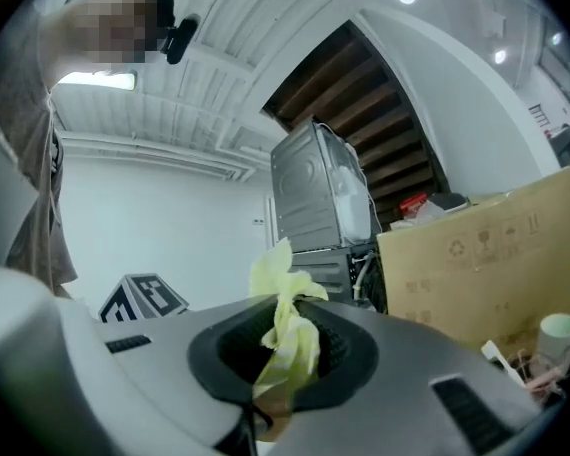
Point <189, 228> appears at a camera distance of 6ft.
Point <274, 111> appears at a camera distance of 5ft.
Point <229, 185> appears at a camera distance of 8ft.
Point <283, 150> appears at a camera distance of 3ft.
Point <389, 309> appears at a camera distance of 1ft.
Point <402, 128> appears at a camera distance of 4ft.
